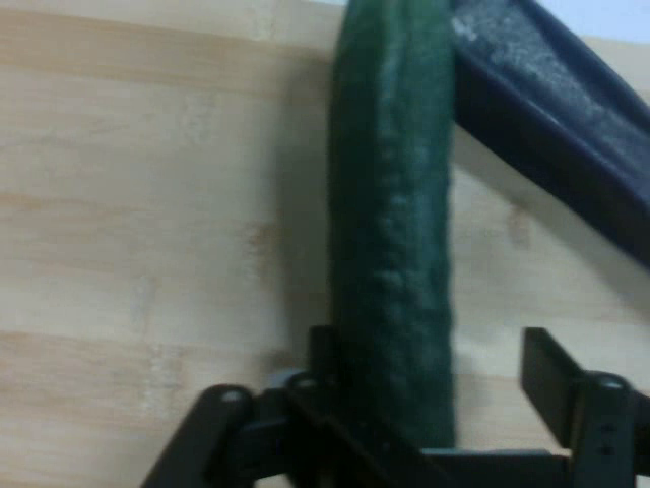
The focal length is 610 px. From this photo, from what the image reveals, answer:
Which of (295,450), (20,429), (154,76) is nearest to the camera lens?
(295,450)

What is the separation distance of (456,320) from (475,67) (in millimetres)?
90

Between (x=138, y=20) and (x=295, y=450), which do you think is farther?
(x=138, y=20)

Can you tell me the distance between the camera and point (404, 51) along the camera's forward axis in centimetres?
16.1

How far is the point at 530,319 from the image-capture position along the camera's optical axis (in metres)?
0.230

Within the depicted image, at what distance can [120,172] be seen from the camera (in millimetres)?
226

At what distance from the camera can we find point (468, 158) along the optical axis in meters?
0.239

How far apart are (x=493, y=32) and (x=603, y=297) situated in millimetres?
108

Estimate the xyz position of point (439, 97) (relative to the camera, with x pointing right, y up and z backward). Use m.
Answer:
(0.030, 0.039, -0.165)

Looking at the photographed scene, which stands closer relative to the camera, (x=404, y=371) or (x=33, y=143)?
(x=404, y=371)

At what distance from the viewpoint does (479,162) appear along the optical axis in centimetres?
23.9

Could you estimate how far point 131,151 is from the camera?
22.8 centimetres

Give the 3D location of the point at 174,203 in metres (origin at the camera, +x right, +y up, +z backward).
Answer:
(-0.056, 0.014, -0.226)

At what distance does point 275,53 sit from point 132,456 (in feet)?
0.511

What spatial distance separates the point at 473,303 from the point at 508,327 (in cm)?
1.5

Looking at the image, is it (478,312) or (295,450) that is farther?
(478,312)

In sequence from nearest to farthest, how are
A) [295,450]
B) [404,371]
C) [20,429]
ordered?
[295,450], [404,371], [20,429]

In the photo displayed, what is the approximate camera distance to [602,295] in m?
0.234

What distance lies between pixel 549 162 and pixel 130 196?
0.152 metres

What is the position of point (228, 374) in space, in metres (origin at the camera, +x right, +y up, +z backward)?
(-0.034, -0.046, -0.216)

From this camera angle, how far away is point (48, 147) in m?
0.225

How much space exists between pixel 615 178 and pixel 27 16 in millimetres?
222

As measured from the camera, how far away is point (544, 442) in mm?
222
